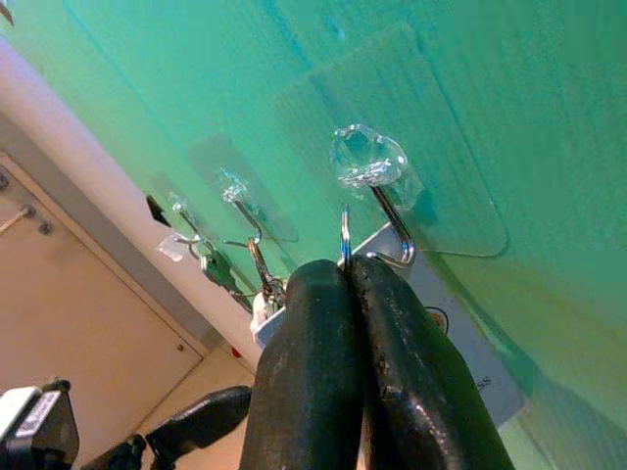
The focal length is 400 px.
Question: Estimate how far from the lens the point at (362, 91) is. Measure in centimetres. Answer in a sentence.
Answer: In camera coordinates, the point at (362, 91) has a depth of 8.9 centimetres.

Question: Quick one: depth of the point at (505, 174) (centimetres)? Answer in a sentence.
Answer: In this image, the depth of the point at (505, 174) is roughly 7.8 centimetres.

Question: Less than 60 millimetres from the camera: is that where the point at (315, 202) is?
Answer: no

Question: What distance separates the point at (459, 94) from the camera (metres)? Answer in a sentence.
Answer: The distance between the lens and the point at (459, 94) is 0.073 metres.

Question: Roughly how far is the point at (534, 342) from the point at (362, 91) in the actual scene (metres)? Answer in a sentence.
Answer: The distance of the point at (534, 342) from the point at (362, 91) is about 0.083 metres.

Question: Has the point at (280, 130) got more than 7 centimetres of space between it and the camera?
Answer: yes

